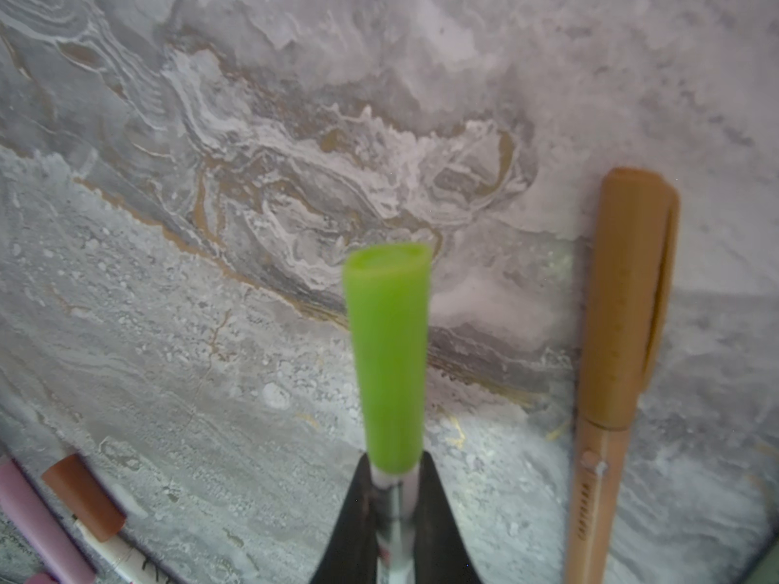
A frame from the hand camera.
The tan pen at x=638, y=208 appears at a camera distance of 6.8 cm.
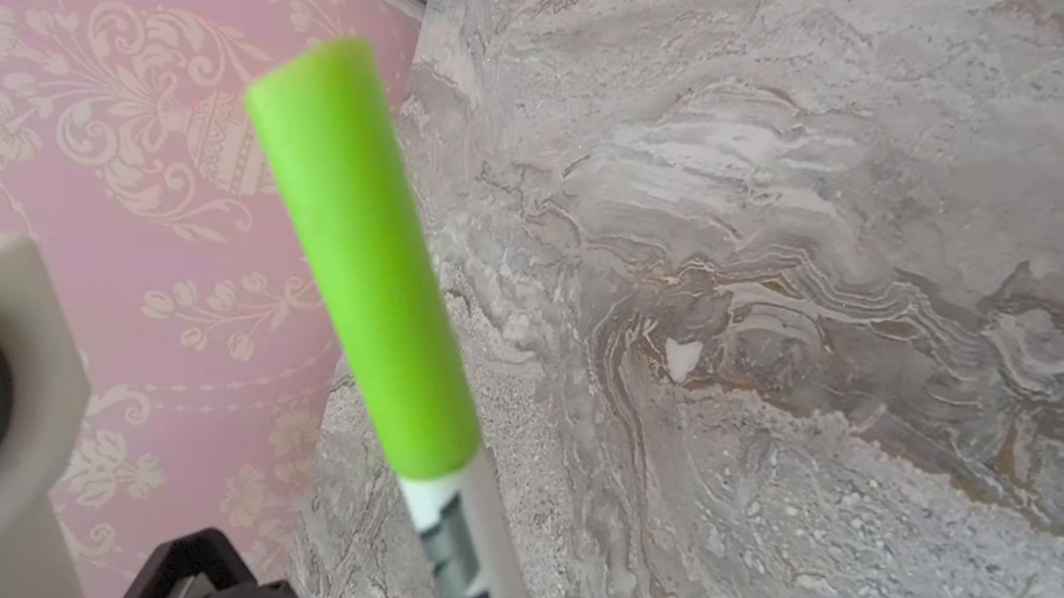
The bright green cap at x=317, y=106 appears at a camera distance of 6.6 cm.
